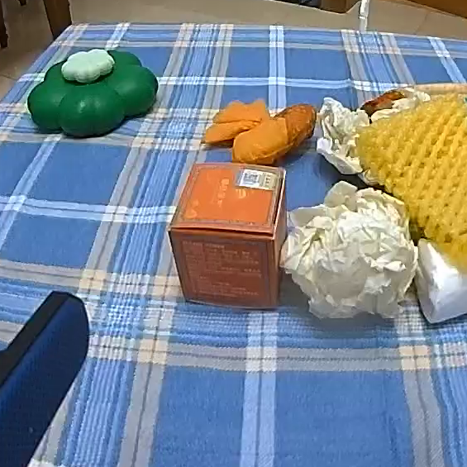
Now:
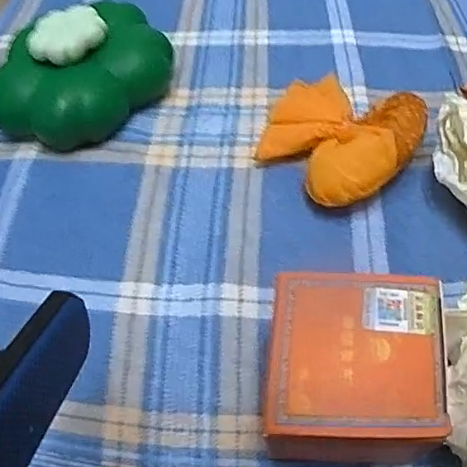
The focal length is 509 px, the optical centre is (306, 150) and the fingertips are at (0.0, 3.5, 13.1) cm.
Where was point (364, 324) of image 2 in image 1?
[234, 183]
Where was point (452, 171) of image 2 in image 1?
[328, 146]
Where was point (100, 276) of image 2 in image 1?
[94, 202]
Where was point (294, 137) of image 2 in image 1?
[228, 129]
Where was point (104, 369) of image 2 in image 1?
[88, 249]
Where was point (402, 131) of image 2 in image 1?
[292, 120]
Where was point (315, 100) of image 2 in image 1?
[246, 110]
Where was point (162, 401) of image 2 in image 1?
[121, 267]
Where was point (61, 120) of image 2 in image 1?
[81, 114]
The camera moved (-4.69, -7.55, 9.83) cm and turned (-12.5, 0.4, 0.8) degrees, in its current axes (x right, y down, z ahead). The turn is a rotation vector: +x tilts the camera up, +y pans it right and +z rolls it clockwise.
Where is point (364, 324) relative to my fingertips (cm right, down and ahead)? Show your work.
Same point in image 1: (234, 183)
Lens distortion: small
Without the rotation = (234, 183) rotated by (12.5, -0.4, -0.8) degrees = (229, 72)
Disparity in y = 72 − 324 = -252 px
Pixels from centre = 72 − 150 = -78 px
Depth = (focal length × move down − pixels from centre × move ahead) / disparity = (509 × (-7.55) − (-78) × 9.83) / (-252) = (-3842.95 − (-766.74)) / (-252) = -3076.21 / (-252) = 12.2 cm
Right of the camera ≈ 1.5 cm
Down from the camera ≈ 4.3 cm
From the fingertips = (right, down, depth) − fingertips = (1.5, 4.3, 12.2) − (0.0, 3.5, 13.1) = (1.5, 0.8, -0.9) cm
Between the fingers? yes
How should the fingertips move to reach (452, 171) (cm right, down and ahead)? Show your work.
Same point in image 1: (328, 146)
Lens distortion: small
Without the rotation = (328, 146) rotated by (12.5, -0.4, -0.8) degrees = (324, 33)
Disparity in y = 33 − 171 = -138 px
Pixels from centre = 33 − 150 = -117 px
Depth = (focal length × move down − pixels from centre × move ahead) / disparity = (509 × (-7.55) − (-117) × 9.83) / (-138) = (-3842.95 − (-1150.11)) / (-138) = -2692.84 / (-138) = 19.5 cm
Right of the camera ≈ 5.8 cm
Down from the camera ≈ 0.8 cm
From the fingertips = (right, down, depth) − fingertips = (5.8, 0.8, 19.5) − (0.0, 3.5, 13.1) = (5.8, -2.7, 6.4) cm
Between the fingers? no
